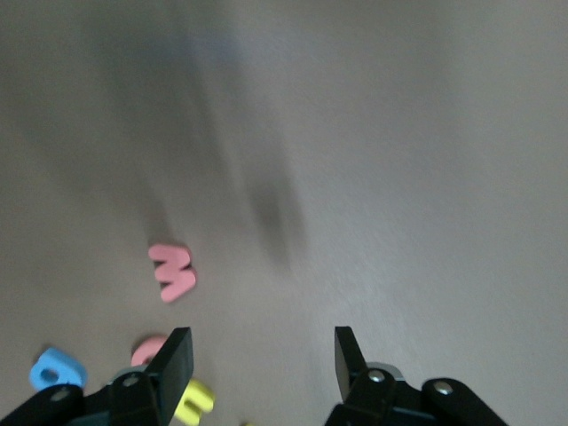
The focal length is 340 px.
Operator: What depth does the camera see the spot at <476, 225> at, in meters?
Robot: ~0.232 m
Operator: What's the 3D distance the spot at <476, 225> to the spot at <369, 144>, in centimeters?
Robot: ~9.3 cm
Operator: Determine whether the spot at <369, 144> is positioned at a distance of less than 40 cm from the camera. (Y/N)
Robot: Y
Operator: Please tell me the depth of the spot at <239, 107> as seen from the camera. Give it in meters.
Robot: ~0.215 m
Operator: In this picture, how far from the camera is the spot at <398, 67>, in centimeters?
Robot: ~21.8 cm
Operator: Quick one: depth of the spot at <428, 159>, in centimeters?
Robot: ~22.5 cm
